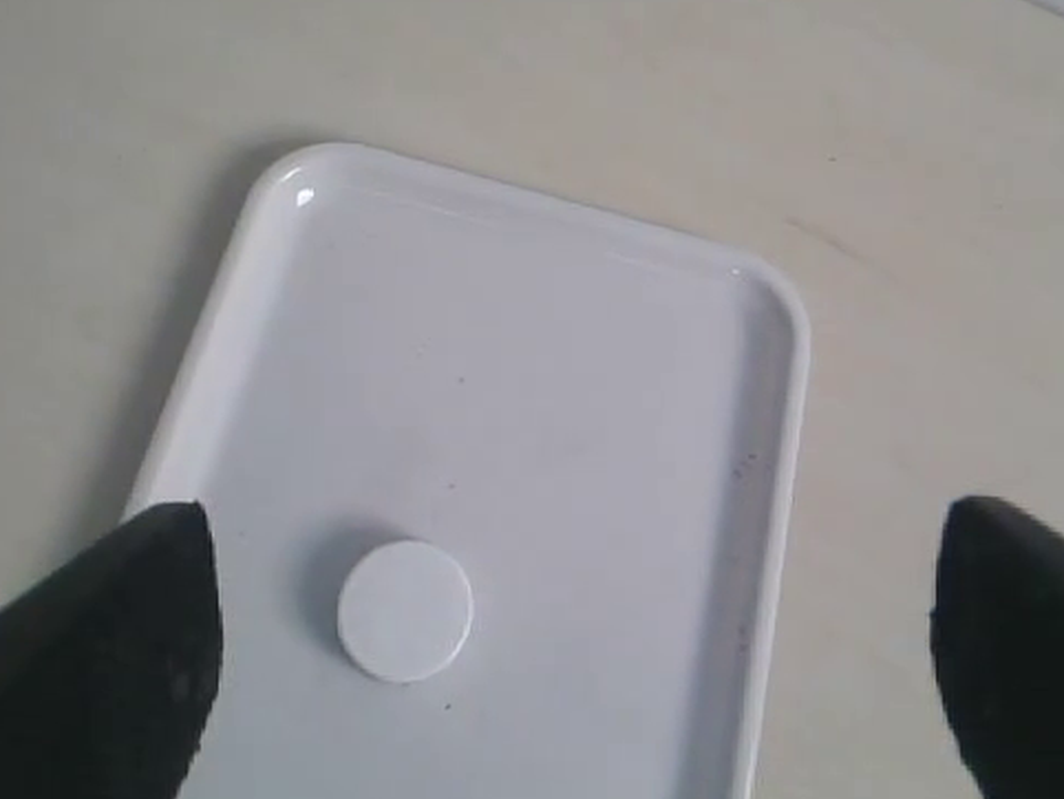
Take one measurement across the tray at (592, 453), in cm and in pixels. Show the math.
Physical size ≈ 19.6 cm
Opposite edges: (137, 480), (782, 566)
Apparent size = √((782 − 137)² + (566 − 480)²) = 651 px
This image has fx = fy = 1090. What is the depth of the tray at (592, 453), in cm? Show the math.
Depth = focal length × physical size / apparent size = 1090 × 19.6 / 651 = 32.8 cm
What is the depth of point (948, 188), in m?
0.41
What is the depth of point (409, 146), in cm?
37.8
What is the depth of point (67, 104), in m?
0.36
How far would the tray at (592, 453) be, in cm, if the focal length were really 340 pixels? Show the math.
Depth = focal length × physical size / apparent size = 340 × 19.6 / 651 = 10.2 cm
